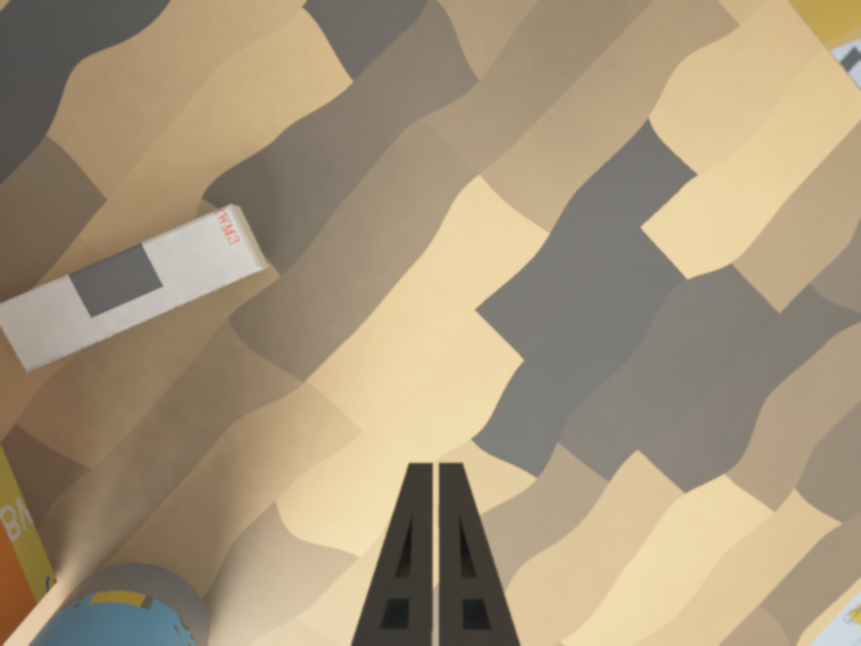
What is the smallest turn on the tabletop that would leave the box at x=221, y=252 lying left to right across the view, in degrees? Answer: about 24°
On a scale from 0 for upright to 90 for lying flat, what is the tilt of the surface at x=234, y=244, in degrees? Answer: about 90°
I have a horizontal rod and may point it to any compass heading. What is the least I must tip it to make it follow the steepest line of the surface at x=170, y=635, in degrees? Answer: about 90°
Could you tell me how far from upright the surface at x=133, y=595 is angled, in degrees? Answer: about 1°
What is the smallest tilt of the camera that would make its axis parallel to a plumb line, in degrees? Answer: about 10°
